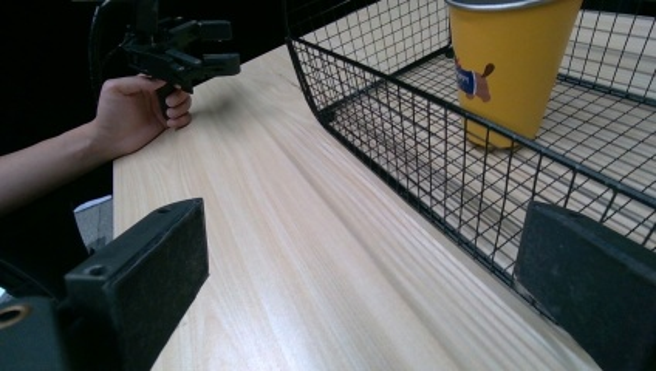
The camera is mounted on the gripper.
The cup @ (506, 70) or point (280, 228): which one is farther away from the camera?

point (280, 228)

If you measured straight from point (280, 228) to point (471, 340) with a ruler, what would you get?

161mm

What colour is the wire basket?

Black

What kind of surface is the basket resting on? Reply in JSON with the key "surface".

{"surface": "light wood-grain tabletop"}

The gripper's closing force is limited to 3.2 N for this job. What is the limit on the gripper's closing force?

The gripper's closing force is limited to 3.2 N.

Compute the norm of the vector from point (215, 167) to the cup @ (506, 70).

291mm

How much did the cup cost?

The photo can't show what the cup cost.

